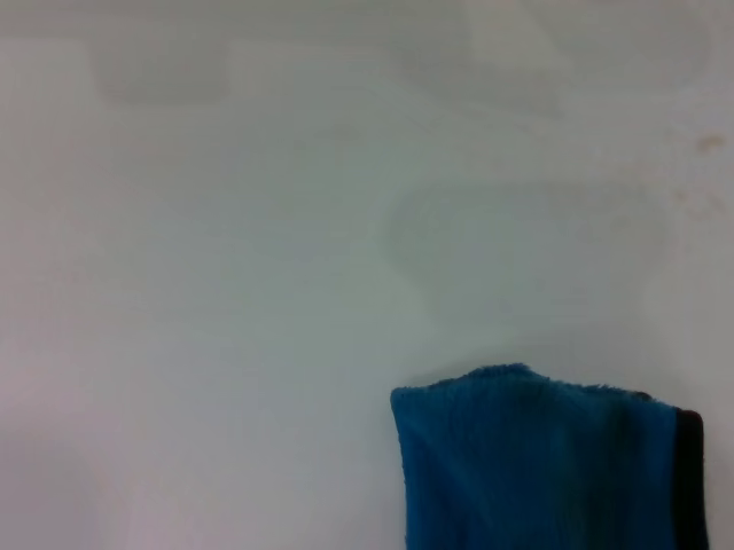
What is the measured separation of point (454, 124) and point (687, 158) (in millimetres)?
97

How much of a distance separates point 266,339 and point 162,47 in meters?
0.139

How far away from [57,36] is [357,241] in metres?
0.155

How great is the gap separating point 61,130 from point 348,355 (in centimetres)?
14.0

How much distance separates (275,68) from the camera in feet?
0.948

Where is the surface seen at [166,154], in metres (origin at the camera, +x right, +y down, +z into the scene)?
(-0.081, -0.048, 0.272)

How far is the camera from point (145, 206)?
25.5 cm

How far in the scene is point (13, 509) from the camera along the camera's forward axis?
209 mm

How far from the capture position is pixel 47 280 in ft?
0.788

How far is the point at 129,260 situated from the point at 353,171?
8.9cm

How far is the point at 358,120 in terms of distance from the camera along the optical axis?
28.0cm

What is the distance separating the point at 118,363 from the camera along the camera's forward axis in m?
0.231

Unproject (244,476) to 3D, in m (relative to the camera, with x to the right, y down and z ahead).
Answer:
(-0.041, 0.063, 0.220)

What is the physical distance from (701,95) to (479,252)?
0.130 m

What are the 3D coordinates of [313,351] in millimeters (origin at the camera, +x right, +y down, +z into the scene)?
(-21, 26, 240)

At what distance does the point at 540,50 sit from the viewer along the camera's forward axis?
0.307m

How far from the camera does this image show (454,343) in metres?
0.246

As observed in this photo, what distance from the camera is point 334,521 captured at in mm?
218
